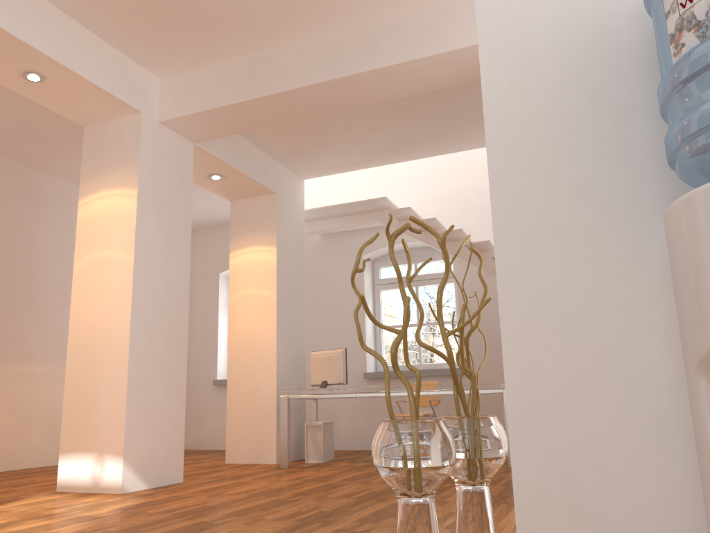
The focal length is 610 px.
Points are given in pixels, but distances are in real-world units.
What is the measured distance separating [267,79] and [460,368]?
3761mm

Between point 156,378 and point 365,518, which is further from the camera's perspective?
point 156,378

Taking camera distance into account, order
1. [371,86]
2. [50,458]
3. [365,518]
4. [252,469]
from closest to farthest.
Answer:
1. [365,518]
2. [371,86]
3. [252,469]
4. [50,458]

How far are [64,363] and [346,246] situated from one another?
3.92m

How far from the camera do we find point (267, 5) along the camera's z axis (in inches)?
174

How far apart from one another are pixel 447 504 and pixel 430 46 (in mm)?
3067

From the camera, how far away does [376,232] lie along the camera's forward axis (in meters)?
8.64

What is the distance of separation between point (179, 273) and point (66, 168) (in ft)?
9.76

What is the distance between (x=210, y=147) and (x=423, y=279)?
377cm

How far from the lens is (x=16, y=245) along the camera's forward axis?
6888mm

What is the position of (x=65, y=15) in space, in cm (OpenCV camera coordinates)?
(-209, -181, 444)

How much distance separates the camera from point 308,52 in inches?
189

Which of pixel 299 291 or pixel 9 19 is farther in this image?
pixel 299 291

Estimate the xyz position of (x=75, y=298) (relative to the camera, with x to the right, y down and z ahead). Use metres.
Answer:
(-2.26, 0.26, 4.97)

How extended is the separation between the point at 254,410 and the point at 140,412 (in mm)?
2093

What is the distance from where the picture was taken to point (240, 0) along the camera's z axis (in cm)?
435

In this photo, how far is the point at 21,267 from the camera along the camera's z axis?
272 inches

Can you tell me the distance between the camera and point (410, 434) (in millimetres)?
1405

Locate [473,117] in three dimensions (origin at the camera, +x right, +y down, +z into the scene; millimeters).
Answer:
(1206, -1508, 6235)

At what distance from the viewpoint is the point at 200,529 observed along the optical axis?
3037mm

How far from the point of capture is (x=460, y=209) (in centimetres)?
822

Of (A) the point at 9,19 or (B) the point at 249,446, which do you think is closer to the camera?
(A) the point at 9,19

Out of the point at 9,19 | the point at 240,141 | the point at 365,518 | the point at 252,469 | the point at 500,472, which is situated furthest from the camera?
the point at 240,141
